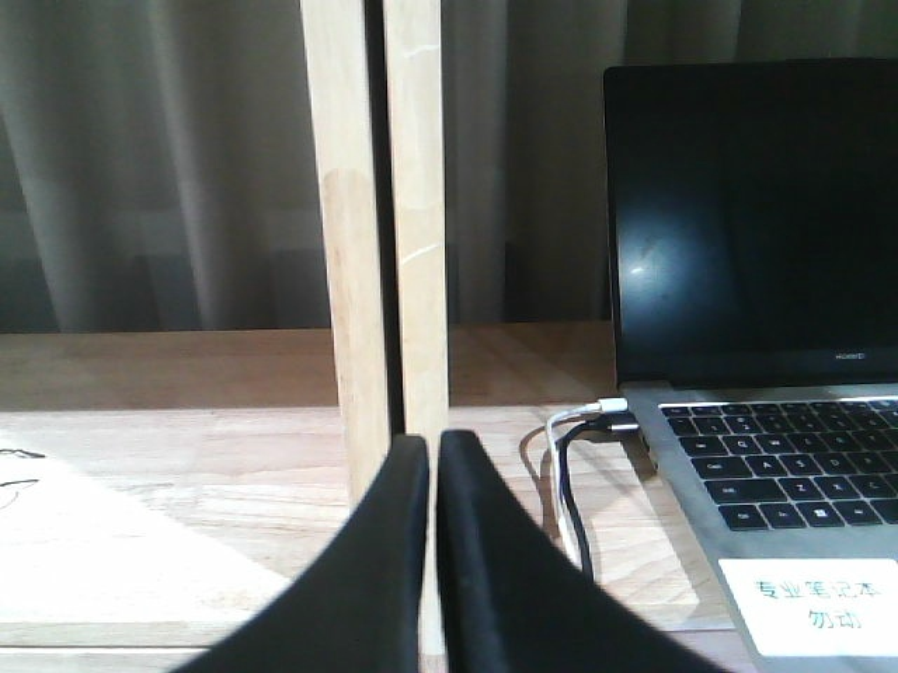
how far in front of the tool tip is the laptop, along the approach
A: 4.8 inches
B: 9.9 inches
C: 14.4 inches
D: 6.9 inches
C
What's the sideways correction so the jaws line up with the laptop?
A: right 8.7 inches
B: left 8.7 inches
A
